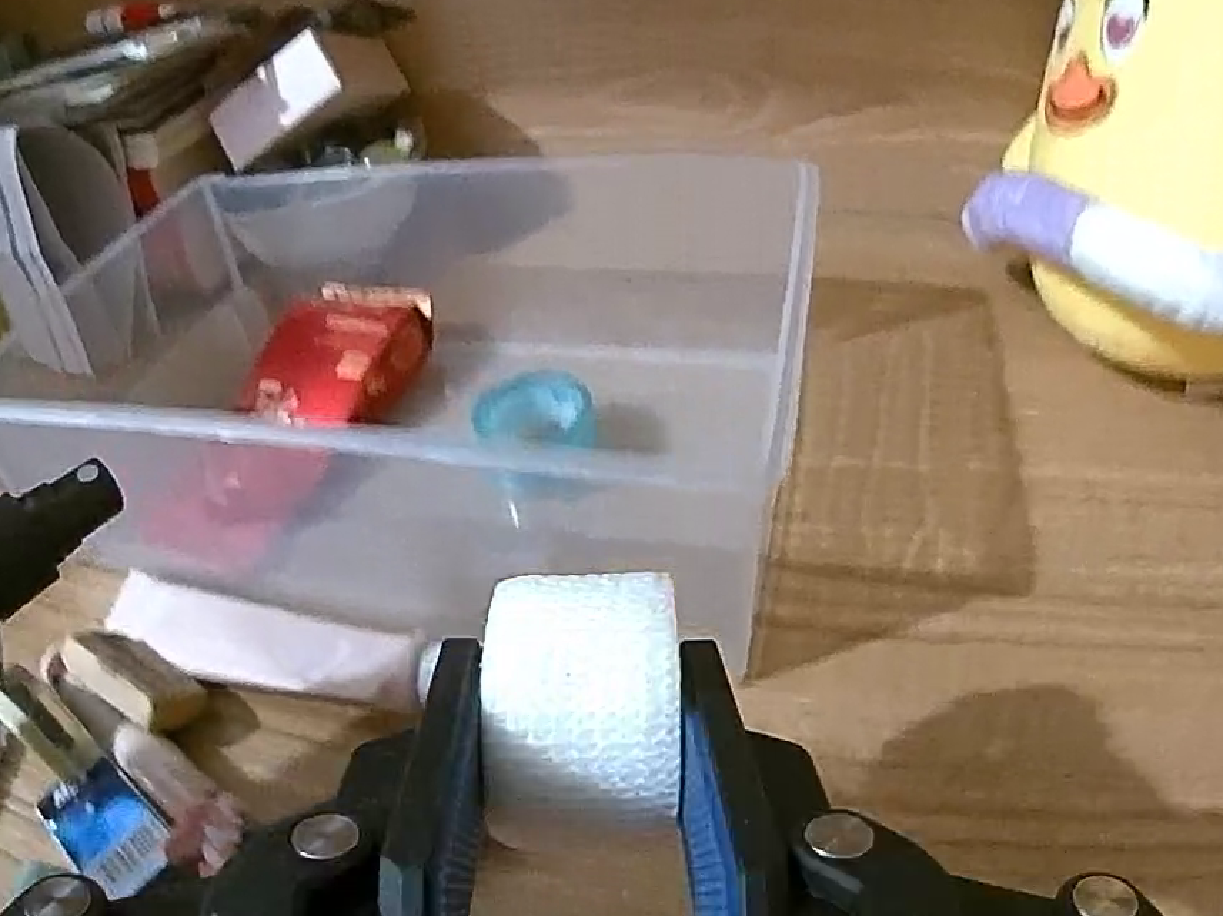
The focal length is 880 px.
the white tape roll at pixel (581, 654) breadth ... 1 inch
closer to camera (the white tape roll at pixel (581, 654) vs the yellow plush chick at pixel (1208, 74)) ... the white tape roll
